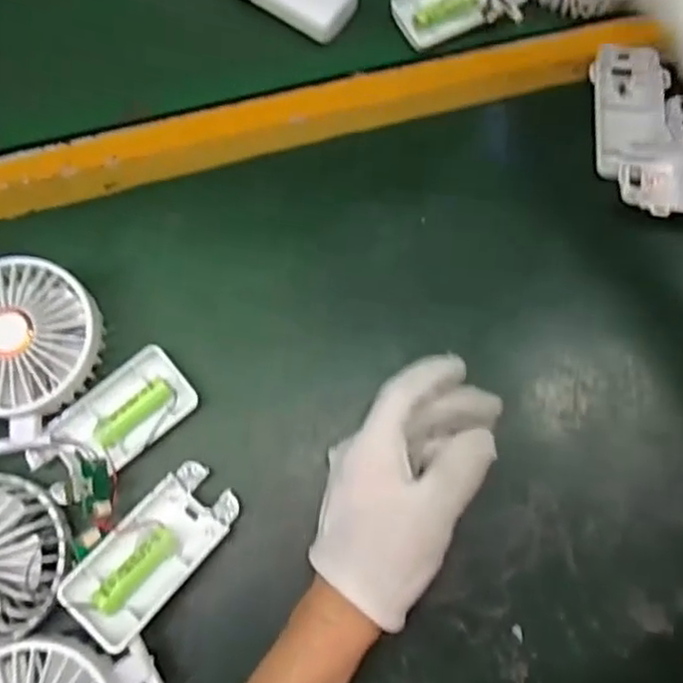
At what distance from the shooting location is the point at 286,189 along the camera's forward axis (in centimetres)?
42.0

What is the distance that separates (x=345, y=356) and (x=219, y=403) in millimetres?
81

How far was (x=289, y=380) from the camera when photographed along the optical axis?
1.342ft

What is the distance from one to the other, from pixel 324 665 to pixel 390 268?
0.226m

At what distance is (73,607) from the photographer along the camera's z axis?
0.346 meters

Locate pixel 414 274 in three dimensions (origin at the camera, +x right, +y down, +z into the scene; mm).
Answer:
(47, -45, 426)

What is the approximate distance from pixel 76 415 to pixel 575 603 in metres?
0.301

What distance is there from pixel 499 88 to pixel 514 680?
0.360 metres

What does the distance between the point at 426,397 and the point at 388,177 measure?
161mm

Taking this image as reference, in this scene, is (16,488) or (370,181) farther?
(370,181)

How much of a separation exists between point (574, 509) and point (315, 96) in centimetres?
29.9

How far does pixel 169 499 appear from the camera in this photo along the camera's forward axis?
0.383 meters

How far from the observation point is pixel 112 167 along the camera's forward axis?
430 mm

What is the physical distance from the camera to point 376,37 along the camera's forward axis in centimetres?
46.8

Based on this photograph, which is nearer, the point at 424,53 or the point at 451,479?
the point at 451,479

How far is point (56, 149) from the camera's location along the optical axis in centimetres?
44.0

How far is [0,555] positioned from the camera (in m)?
0.345

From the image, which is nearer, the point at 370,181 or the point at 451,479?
the point at 451,479

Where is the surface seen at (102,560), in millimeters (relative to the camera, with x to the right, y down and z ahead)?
(-126, 113, 358)

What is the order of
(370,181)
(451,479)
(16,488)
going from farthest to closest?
(370,181), (16,488), (451,479)

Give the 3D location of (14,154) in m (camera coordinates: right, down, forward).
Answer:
(-0.221, -0.128, 0.440)

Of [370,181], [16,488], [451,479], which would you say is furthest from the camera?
[370,181]

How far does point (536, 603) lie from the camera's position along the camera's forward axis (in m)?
0.381
